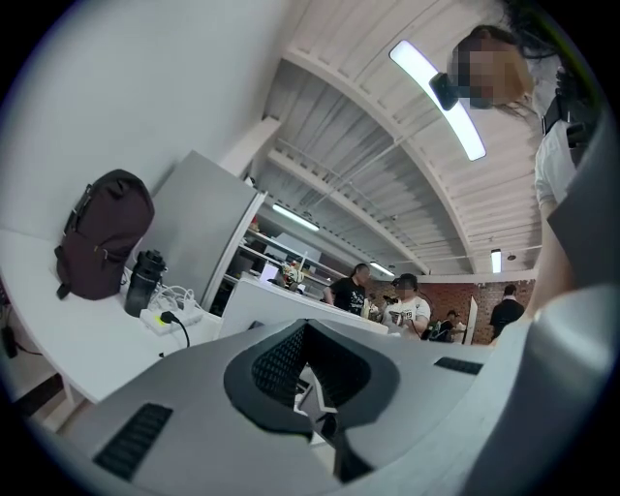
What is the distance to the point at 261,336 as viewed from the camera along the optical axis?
0.08 metres

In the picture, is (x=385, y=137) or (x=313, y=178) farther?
(x=313, y=178)

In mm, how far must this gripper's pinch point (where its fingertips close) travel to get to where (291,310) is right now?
193

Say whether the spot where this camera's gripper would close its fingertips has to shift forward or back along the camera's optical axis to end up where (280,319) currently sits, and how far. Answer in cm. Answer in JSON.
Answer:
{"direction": "forward", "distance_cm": 16.0}

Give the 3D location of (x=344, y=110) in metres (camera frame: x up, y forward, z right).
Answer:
(1.551, 1.311, 0.421)

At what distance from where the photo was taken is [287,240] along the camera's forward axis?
13.094ft

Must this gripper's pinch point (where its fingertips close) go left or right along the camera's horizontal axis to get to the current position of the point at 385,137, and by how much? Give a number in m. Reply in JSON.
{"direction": "right", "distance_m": 0.927}

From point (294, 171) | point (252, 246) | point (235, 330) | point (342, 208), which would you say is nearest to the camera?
point (235, 330)

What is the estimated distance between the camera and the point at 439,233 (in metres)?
2.47

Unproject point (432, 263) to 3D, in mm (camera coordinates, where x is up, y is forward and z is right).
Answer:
(-531, 3494, 3631)

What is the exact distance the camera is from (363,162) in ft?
6.19

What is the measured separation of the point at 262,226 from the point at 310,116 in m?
2.86

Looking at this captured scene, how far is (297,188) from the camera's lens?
2.99 meters

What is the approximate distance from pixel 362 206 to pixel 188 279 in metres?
2.95

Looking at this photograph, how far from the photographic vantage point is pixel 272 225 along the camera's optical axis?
379.0cm

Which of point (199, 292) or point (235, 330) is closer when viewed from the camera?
point (235, 330)

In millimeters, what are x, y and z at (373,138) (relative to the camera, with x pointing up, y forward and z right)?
(1333, 1493, 815)

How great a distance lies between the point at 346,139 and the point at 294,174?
105.5 cm

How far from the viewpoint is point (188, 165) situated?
62.9 cm

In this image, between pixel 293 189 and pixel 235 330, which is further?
pixel 293 189

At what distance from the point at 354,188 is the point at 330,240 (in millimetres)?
2059

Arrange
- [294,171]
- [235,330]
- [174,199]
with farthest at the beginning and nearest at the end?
[294,171] > [174,199] > [235,330]

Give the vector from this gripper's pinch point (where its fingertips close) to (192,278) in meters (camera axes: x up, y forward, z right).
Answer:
(-0.125, 0.534, -0.618)

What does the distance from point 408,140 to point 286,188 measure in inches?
97.80

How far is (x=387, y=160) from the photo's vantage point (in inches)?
66.60

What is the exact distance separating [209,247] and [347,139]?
78.61 inches

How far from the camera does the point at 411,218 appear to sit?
8.189ft
